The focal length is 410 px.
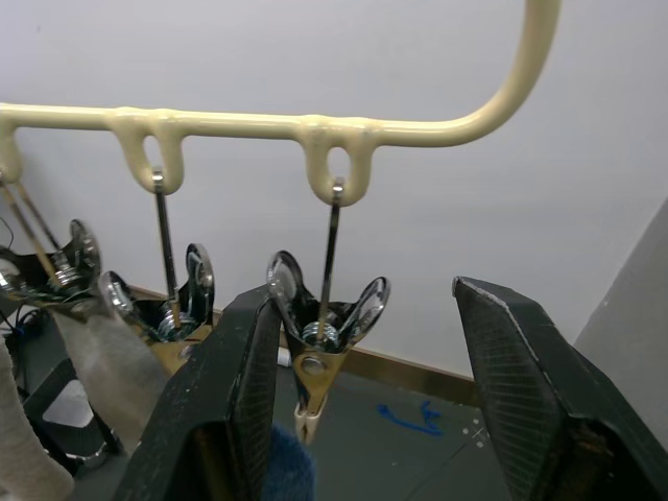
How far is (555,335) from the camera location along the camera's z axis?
2.84 inches

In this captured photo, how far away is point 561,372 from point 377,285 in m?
0.06

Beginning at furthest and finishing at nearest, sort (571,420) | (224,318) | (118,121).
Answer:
(118,121) > (224,318) > (571,420)

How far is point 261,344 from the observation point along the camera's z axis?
0.08m

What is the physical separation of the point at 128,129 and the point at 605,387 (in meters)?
0.13

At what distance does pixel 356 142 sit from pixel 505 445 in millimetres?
79

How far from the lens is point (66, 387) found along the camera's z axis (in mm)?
938

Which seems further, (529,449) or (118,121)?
(118,121)

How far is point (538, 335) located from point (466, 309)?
28 mm

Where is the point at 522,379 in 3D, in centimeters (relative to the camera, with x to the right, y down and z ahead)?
(3.2, 2.2, 6.9)

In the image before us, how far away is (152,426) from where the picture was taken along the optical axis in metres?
0.06

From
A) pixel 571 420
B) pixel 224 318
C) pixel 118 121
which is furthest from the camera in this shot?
pixel 118 121

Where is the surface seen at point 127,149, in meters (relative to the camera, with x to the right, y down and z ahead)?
(-0.061, -0.029, 0.120)

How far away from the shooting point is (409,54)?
670 millimetres

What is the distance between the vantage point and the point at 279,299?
100mm

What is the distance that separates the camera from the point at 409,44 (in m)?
0.66

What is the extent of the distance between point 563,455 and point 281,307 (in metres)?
0.06

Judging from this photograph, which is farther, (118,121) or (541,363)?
(118,121)

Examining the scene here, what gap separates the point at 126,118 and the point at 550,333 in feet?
0.38

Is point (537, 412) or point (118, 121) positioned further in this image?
point (118, 121)

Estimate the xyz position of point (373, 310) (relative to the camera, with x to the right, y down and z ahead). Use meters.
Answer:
(0.011, 0.018, 0.118)

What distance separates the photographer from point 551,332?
73mm

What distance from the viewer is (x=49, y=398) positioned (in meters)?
0.92
